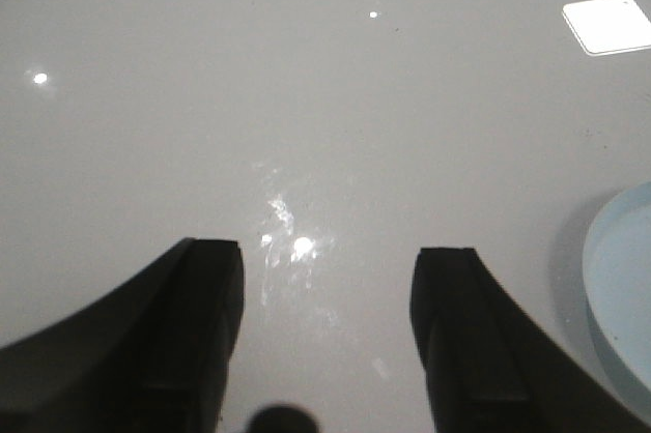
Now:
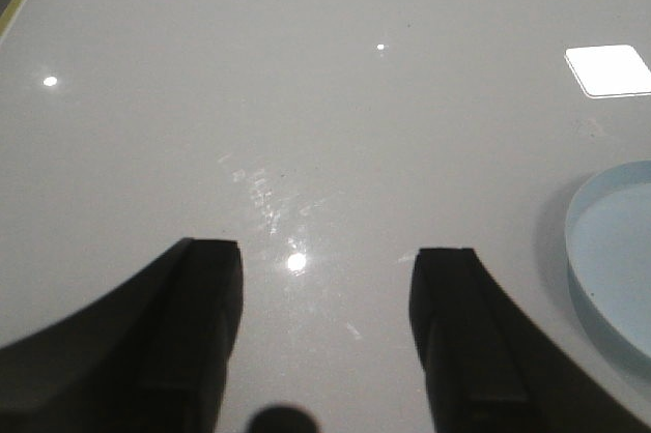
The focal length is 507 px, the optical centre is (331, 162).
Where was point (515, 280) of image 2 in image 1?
hidden
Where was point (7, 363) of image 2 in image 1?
on the gripper
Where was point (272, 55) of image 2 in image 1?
[255, 70]
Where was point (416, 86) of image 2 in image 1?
[411, 98]
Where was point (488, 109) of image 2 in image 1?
[491, 121]
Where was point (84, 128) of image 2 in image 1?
[58, 168]
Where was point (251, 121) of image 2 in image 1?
[236, 150]
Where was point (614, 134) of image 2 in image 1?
[629, 143]
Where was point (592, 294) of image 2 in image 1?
[614, 336]
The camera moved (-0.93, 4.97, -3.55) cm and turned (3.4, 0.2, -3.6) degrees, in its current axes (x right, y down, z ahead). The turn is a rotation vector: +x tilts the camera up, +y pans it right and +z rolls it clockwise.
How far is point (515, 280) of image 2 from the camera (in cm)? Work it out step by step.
In image 1: hidden, so can't triangulate
Estimated depth ≈ 36.6 cm
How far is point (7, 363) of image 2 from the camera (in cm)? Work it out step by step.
In image 1: it moves with the camera, so can't triangulate
Estimated depth ≈ 6.9 cm
